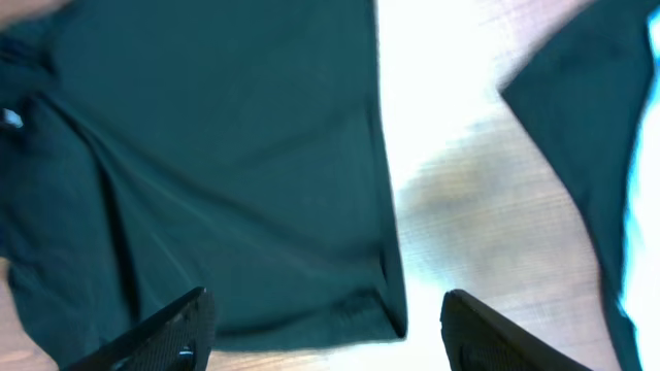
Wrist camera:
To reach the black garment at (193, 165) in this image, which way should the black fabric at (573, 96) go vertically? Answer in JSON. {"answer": "down"}
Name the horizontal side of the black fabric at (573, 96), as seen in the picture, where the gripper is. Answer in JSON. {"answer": "left"}
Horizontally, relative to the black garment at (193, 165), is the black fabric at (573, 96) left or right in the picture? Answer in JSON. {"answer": "right"}
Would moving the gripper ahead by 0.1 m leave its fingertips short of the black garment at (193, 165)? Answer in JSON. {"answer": true}
